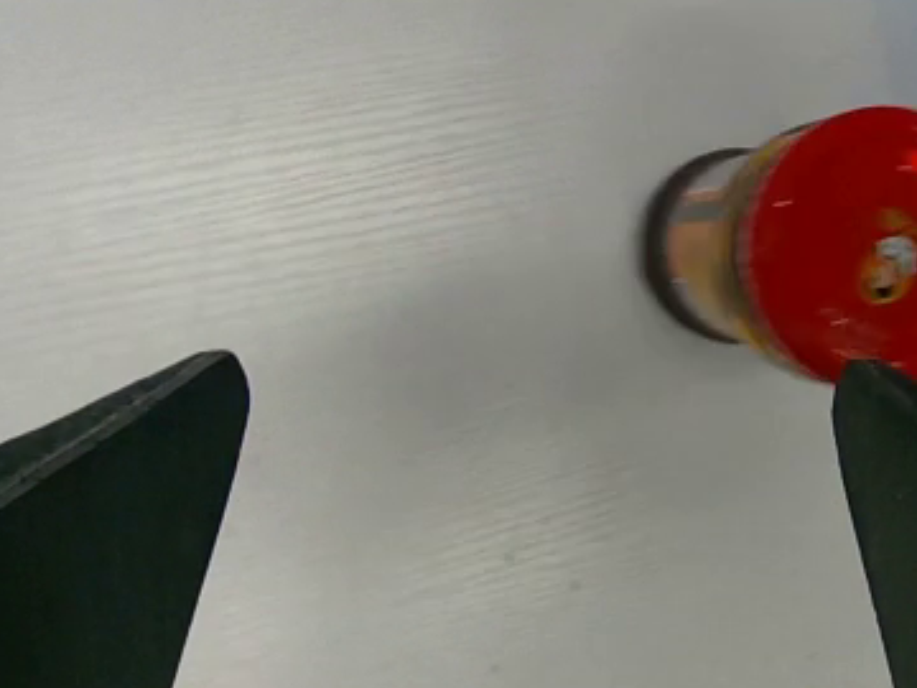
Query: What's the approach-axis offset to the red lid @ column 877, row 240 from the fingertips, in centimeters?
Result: About 6.4 cm, forward only.
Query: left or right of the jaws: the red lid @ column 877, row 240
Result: right
